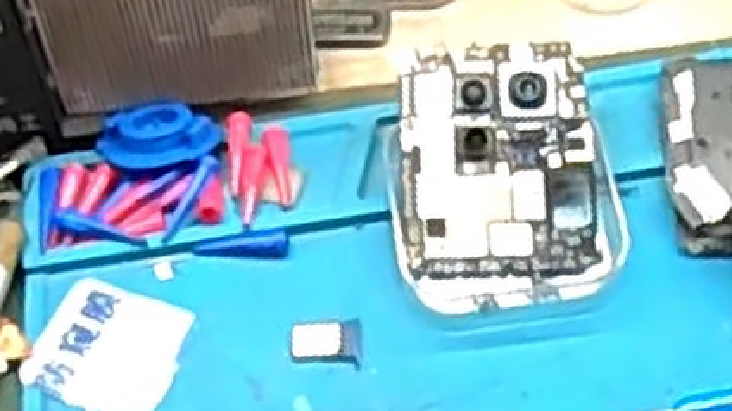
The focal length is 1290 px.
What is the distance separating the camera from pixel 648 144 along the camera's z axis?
14.95 inches

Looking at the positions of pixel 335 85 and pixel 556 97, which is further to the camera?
pixel 335 85

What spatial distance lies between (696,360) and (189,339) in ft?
0.449

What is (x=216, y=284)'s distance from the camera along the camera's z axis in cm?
36.6

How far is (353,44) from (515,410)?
141 mm

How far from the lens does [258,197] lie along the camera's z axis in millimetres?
377

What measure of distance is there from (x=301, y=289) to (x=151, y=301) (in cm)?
4.3

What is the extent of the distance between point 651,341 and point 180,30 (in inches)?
6.34

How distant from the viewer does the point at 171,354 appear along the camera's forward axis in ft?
1.163

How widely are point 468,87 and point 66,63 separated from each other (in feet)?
0.392

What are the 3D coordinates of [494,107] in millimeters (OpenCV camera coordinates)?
(36, -28, 365)

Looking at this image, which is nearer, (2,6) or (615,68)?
(2,6)

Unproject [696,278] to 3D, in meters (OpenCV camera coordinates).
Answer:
(0.091, 0.020, 0.357)

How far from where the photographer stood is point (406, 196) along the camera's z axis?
0.361m

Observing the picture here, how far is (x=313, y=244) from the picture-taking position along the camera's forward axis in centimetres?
37.1

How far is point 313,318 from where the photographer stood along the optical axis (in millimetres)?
357

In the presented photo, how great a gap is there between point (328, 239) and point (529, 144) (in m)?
0.063

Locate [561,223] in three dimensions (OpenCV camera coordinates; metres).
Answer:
(0.055, 0.005, 0.362)

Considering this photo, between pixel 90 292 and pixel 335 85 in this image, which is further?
pixel 335 85

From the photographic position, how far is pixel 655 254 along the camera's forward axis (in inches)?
14.21

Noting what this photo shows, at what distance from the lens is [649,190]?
0.372m
